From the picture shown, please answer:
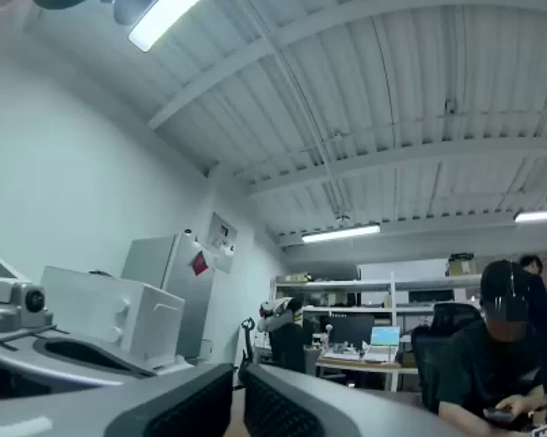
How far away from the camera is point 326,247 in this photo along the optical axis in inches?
156.34

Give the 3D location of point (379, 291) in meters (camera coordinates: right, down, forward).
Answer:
(1.791, 1.131, 3.125)

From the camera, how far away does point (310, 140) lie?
229.1cm

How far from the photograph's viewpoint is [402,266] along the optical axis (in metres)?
3.691

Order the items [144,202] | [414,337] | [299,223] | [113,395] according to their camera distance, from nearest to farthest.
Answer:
[113,395], [414,337], [144,202], [299,223]

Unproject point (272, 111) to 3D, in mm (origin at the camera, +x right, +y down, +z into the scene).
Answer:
(4, -1072, 2032)

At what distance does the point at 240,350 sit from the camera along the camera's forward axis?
2318 millimetres

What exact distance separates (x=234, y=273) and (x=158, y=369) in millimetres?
2063

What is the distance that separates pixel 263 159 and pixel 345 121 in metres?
1.028

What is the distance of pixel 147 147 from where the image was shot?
1797mm

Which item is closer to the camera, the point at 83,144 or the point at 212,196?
the point at 83,144

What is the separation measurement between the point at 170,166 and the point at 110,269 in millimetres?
1230

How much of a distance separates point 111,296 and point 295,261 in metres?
3.876

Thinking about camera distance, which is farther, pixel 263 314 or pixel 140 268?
pixel 263 314

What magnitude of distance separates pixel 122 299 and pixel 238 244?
2278 millimetres

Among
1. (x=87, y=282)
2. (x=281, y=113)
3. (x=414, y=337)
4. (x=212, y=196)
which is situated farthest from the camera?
(x=212, y=196)

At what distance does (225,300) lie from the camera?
225.6 centimetres

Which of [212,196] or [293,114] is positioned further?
[212,196]

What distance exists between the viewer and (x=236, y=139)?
232.6 cm

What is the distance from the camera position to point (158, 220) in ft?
5.765

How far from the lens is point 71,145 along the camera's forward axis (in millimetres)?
1137

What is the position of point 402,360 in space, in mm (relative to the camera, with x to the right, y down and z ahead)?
(1879, 1846, 2221)

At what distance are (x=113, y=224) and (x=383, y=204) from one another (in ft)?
11.153
